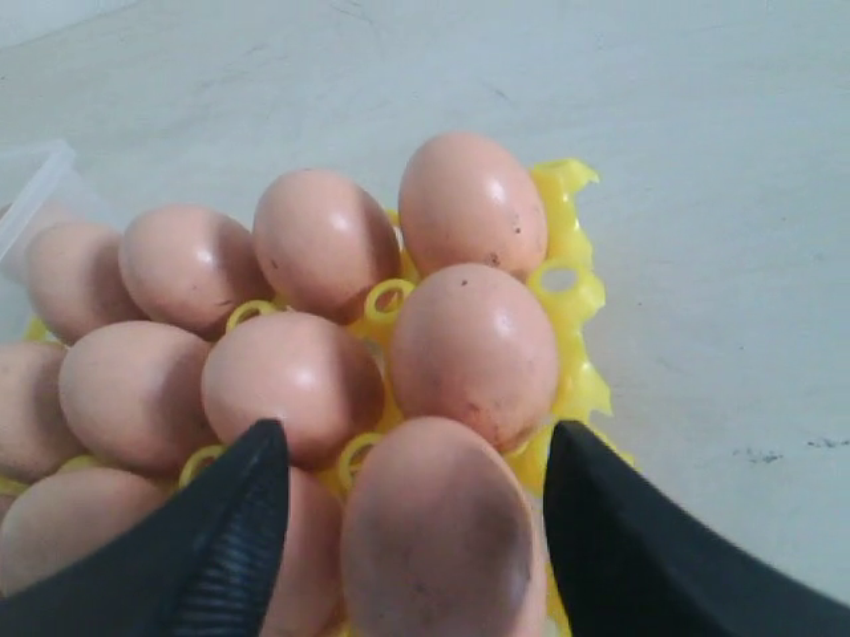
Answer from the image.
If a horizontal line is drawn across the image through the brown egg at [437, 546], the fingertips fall above it.
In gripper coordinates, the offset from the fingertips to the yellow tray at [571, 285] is 4.2 cm right, 1.1 cm up and 6.5 cm forward.
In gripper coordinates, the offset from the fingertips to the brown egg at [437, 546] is 0.3 cm right, 1.2 cm down and 0.8 cm back.
